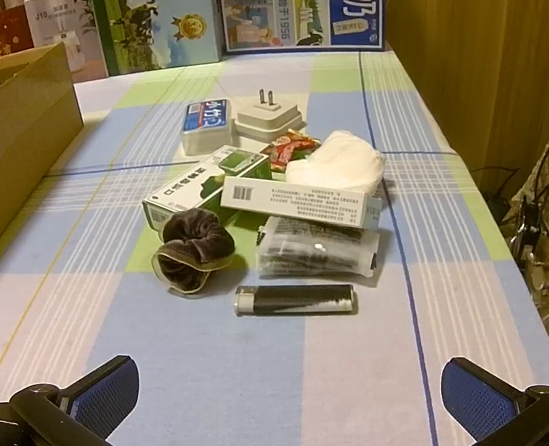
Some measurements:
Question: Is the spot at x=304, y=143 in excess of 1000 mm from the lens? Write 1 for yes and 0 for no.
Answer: 0

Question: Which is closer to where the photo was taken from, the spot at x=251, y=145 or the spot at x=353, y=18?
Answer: the spot at x=251, y=145

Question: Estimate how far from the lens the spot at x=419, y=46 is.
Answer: ~847 mm

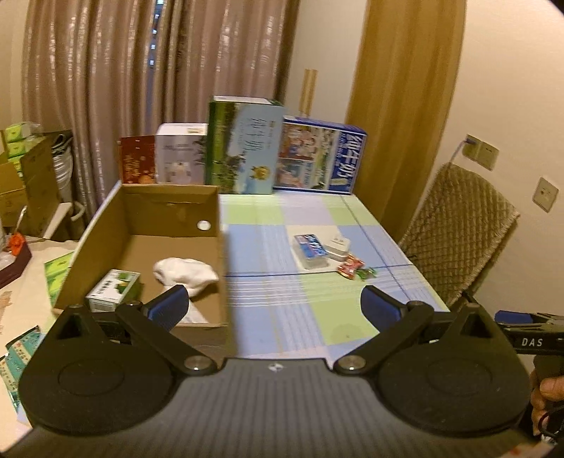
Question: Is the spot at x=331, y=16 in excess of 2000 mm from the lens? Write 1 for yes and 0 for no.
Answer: 0

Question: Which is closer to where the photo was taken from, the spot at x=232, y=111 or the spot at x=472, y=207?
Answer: the spot at x=232, y=111

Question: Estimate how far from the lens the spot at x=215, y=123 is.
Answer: ~639 mm

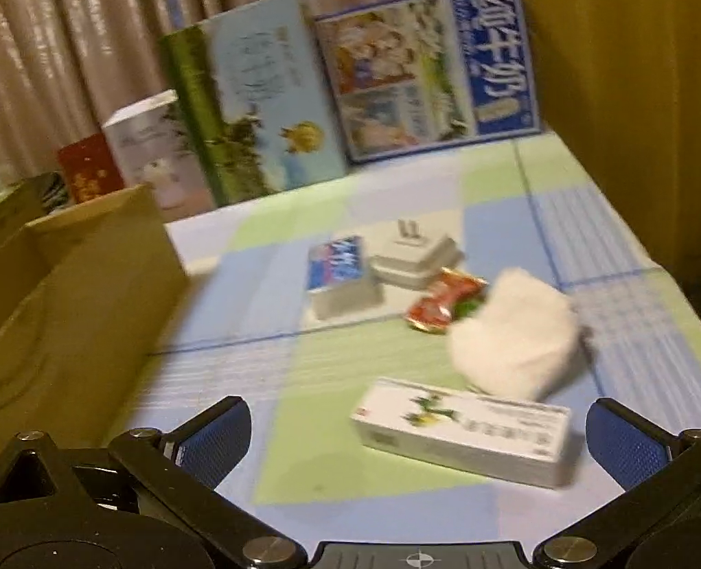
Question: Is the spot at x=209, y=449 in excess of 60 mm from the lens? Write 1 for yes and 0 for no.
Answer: 1

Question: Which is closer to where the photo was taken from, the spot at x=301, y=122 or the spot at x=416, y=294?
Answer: the spot at x=416, y=294

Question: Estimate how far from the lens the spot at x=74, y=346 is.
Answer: ~381 mm

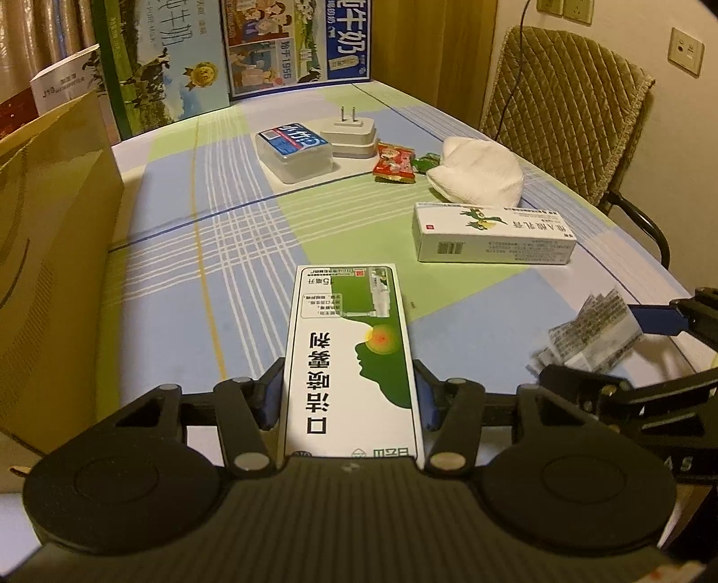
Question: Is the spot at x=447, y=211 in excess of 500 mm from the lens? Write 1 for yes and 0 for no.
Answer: 0

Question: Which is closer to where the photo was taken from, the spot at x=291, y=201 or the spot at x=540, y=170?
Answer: the spot at x=291, y=201

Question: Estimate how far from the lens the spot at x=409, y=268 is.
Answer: ~230 mm

